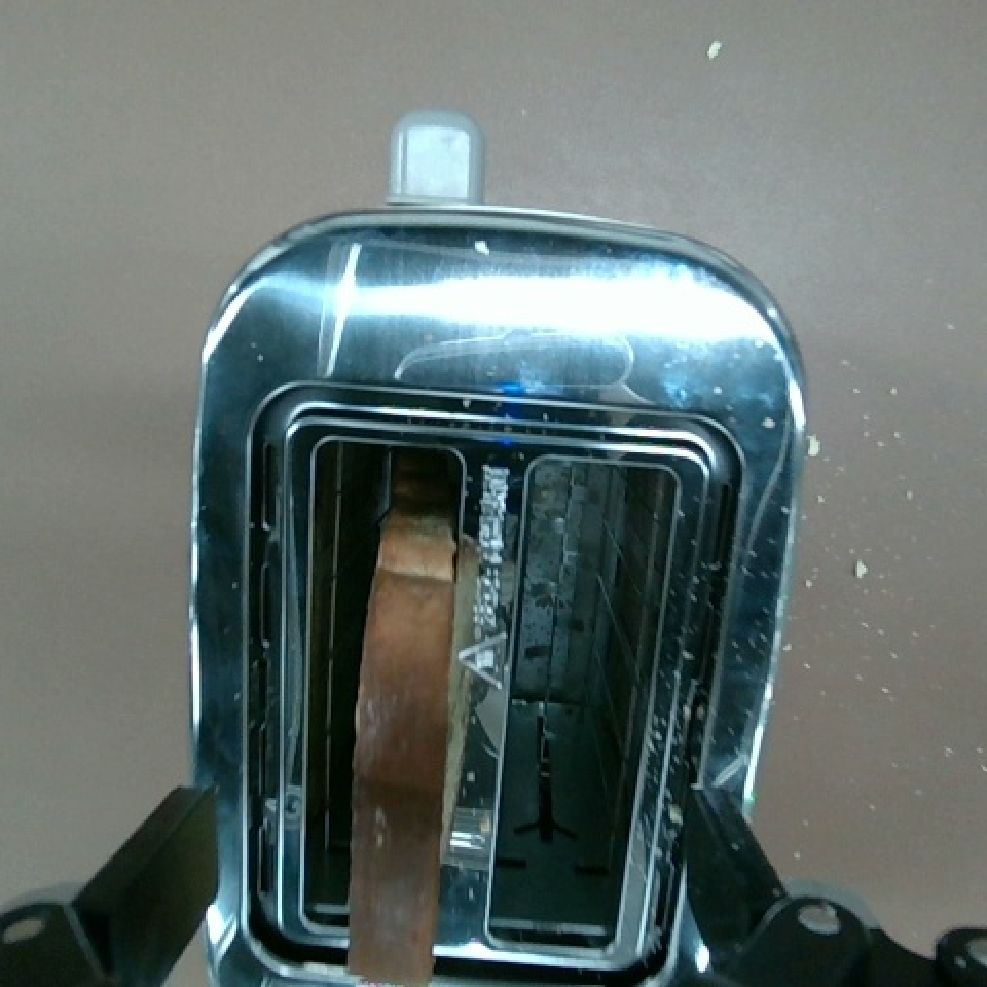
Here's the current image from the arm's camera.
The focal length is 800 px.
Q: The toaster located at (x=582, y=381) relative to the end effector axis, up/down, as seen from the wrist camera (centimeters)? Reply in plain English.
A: Should be 8.8 cm up.
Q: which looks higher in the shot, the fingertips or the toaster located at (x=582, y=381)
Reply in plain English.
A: In the shot, the toaster located at (x=582, y=381) appears higher than the fingertips.
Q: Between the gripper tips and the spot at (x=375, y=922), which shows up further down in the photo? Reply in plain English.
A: The spot at (x=375, y=922) is further down in the photo.
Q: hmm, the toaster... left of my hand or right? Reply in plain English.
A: right
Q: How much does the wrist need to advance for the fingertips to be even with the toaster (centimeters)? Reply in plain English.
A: The toaster: 2.8 cm.
